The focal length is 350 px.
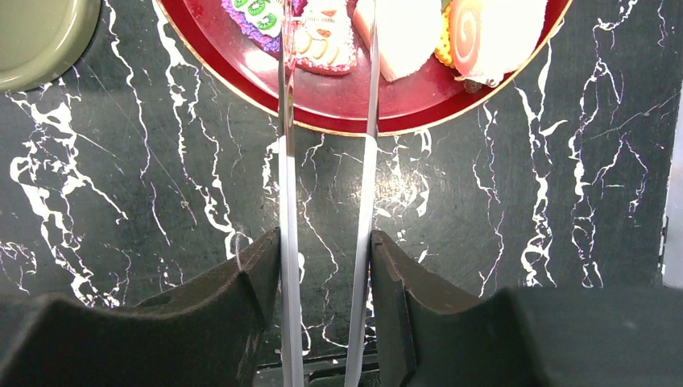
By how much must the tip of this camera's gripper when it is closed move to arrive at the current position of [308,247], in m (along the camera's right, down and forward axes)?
(-0.021, 0.025, 0.149)

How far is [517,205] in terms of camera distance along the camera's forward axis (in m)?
0.301

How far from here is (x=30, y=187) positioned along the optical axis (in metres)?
0.271

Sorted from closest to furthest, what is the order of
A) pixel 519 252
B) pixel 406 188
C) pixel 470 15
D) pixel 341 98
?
pixel 470 15 → pixel 341 98 → pixel 406 188 → pixel 519 252

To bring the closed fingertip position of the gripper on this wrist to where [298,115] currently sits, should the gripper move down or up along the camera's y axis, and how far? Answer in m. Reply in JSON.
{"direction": "up", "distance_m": 0.076}

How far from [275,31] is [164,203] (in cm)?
16.2

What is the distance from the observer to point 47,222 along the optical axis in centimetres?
27.9

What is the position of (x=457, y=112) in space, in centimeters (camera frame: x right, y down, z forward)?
(8.2, -6.1, 25.0)

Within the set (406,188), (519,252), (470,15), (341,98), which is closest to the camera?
(470,15)

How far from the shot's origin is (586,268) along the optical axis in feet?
1.057

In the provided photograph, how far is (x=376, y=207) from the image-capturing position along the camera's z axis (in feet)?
0.962

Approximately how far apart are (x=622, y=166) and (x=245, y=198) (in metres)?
0.323

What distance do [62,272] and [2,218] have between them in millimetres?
60

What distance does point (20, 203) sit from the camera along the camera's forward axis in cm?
27.4

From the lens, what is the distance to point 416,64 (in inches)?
9.06

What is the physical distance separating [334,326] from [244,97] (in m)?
0.212

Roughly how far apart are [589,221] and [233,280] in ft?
1.093

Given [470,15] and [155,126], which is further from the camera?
[155,126]

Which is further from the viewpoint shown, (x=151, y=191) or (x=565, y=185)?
(x=565, y=185)

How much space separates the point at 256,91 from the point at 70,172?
0.163 meters

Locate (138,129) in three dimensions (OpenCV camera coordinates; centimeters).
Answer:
(-15.5, -5.2, 26.5)

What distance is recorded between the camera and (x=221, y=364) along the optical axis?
0.071 metres

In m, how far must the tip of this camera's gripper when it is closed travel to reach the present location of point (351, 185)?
0.141

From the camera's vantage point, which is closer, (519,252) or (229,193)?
(229,193)

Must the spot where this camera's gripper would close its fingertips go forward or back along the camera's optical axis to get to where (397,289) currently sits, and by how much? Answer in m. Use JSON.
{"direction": "back", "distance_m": 0.065}

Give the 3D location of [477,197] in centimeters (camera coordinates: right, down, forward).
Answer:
(11.5, 0.0, 29.7)

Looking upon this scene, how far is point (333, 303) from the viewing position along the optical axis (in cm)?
31.4
